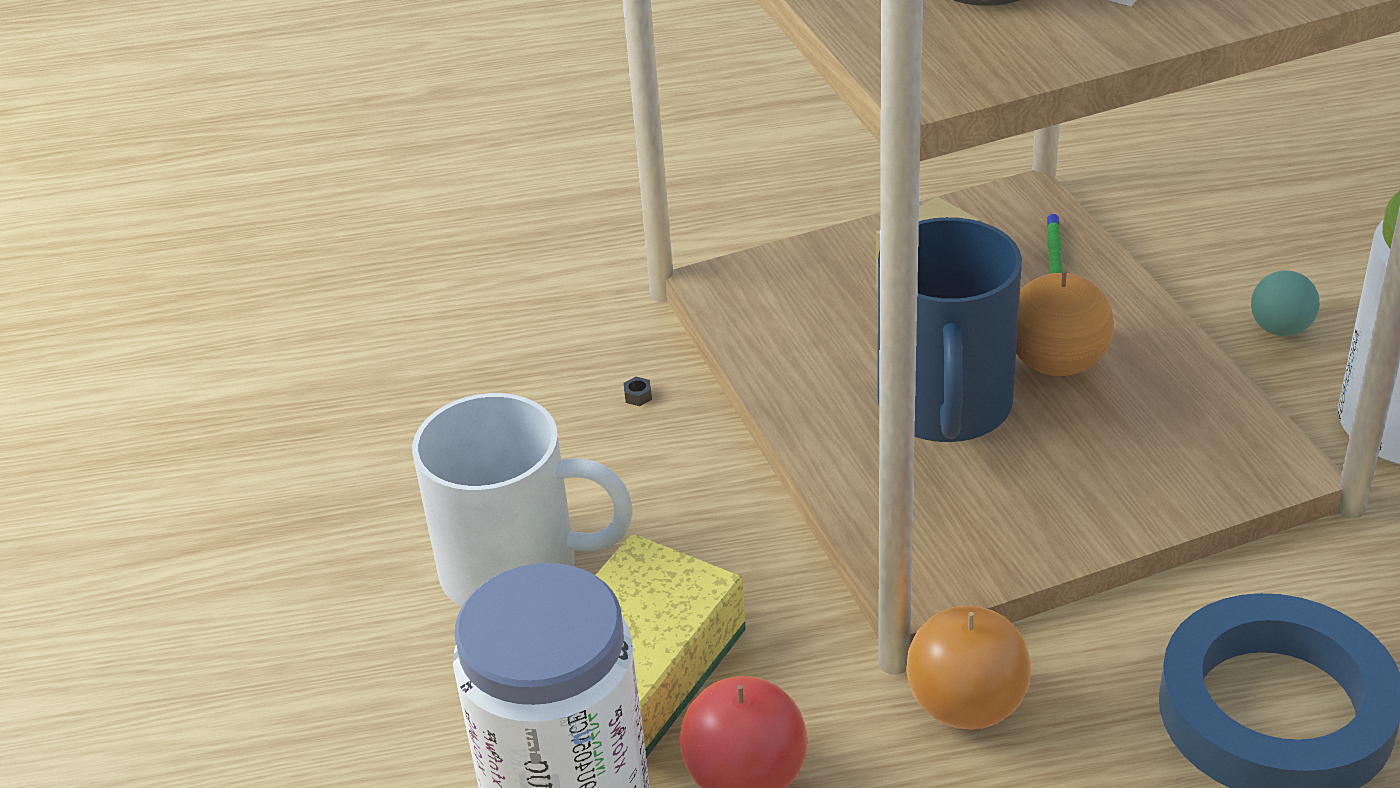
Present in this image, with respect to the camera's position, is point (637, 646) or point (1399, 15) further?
point (637, 646)

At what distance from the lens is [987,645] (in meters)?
0.914

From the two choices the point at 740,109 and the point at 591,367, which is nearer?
the point at 591,367

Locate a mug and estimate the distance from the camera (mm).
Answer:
[511,508], 976 mm

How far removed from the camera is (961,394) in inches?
39.92

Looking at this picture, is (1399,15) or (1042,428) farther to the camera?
(1042,428)

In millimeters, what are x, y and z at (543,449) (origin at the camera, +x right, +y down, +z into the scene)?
(-84, 30, 1027)

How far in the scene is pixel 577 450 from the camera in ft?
3.674

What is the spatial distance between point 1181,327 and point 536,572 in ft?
1.608

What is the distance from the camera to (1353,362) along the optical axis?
106.3 centimetres

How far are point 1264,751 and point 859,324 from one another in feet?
1.253

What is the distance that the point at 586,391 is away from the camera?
116.0 centimetres

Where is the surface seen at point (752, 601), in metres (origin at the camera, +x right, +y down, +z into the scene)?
(0.028, 0.111, 1.019)

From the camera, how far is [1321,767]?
886mm

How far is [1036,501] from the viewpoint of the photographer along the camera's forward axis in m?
1.040

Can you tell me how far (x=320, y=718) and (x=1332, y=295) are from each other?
2.181ft

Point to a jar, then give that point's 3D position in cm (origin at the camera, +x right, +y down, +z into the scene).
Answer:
[549, 682], at (-6.2, 11.9, 78.9)

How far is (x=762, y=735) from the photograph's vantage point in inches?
34.83

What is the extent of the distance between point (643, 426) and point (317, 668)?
246mm
